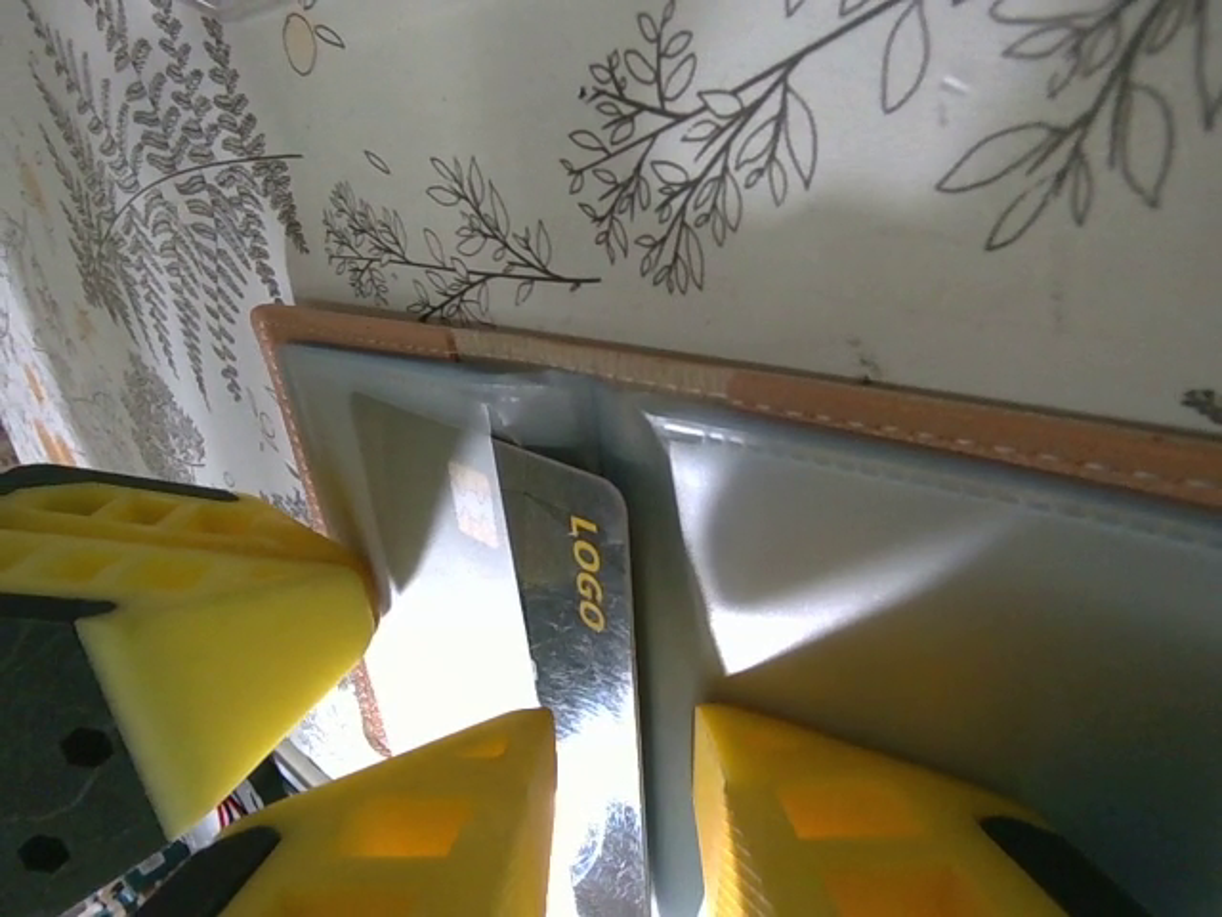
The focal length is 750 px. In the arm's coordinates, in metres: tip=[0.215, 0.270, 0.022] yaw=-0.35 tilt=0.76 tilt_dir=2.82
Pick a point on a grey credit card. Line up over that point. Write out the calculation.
Grey credit card: at (566, 516)
Going straight down, the gripper lands at: (667, 706)
Gap right in the picture ≈ -0.015 m
Gap up in the picture ≈ 0.024 m
Picture right, in the arm's axes = (cos(yaw), sin(yaw)) = (cos(-0.35), sin(-0.35)) = (0.939, -0.343)
Picture up, in the arm's axes = (-sin(yaw), cos(yaw)) = (0.343, 0.939)
Move = gap right * picture right + gap up * picture up = -0.015 * (0.939, -0.343) + 0.024 * (0.343, 0.939) = (-0.006, 0.028) m
Goal = tip + move = (0.215, 0.270) + (-0.006, 0.028) = (0.209, 0.298) m
Length of the move = sqrt((-0.006)^2 + 0.028^2) = 0.029 m
Lined up already (within 0.02 m)? 0.029 >= 0.02, so no
